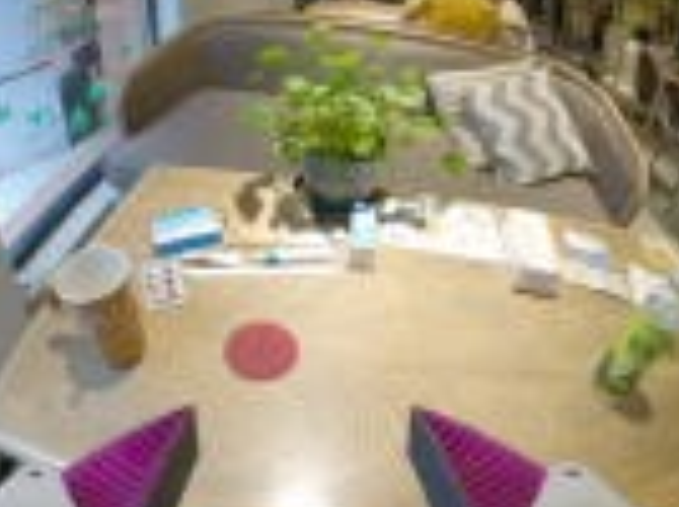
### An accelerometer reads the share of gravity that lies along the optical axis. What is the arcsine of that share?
About 40°.

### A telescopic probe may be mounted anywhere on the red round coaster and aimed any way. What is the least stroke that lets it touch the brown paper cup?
About 4 inches.

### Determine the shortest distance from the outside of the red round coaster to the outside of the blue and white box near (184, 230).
About 7 inches.

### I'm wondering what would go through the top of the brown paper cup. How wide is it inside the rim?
About 3 inches.

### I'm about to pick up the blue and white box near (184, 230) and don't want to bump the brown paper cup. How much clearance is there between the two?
About 5 inches.

